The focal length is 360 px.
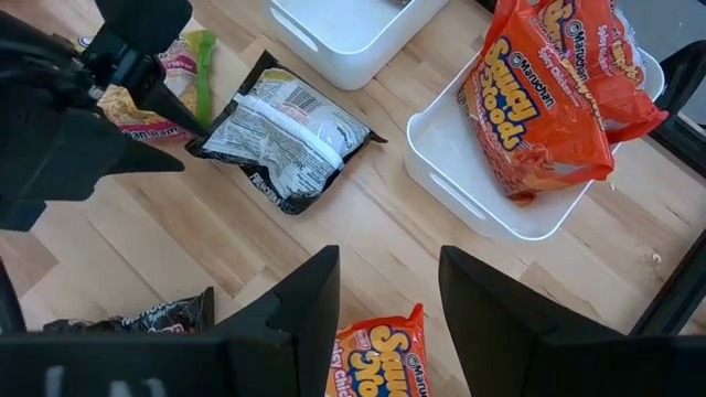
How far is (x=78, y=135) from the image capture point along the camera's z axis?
170mm

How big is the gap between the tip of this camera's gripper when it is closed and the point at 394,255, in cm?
23.6

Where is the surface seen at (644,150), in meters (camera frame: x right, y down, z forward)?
(0.299, -0.053, 0.367)

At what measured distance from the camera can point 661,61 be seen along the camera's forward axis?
1.279 feet

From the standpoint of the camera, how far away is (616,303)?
1.096 ft

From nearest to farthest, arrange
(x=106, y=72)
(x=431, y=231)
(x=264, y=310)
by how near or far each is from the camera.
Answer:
(x=264, y=310) < (x=106, y=72) < (x=431, y=231)

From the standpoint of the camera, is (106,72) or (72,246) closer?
(106,72)

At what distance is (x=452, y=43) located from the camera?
38.8 cm

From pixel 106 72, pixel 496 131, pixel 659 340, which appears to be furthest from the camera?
pixel 496 131

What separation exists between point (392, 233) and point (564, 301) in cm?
17.4

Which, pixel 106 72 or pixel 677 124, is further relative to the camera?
pixel 677 124

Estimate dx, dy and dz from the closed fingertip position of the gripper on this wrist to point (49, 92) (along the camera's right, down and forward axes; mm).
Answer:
(-152, -69, 54)

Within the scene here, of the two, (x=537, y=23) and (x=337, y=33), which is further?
(x=337, y=33)

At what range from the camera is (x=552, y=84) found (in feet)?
0.852

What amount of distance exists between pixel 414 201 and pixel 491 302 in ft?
0.930

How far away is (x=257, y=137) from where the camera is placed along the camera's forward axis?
1.070ft

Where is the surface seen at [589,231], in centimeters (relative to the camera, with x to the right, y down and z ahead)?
(22.9, 2.9, 34.8)

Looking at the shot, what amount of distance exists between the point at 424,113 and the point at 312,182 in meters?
0.114

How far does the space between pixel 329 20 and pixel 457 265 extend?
14.49 inches

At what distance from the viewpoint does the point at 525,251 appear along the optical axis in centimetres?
34.3

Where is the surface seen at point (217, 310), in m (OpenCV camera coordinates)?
(-0.128, 0.101, 0.328)

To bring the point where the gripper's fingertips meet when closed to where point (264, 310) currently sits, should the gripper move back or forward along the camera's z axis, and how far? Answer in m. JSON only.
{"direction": "back", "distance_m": 0.043}

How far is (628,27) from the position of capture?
269 mm

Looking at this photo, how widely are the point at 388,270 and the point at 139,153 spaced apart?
23.0cm

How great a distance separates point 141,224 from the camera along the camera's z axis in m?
0.344

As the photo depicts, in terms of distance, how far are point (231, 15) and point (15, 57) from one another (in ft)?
0.857

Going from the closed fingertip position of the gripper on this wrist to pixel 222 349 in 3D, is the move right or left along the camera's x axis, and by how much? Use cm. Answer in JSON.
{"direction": "left", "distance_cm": 2.4}
